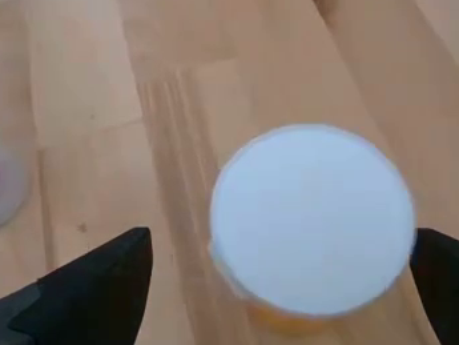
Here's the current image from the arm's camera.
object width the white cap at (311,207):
4.3 centimetres
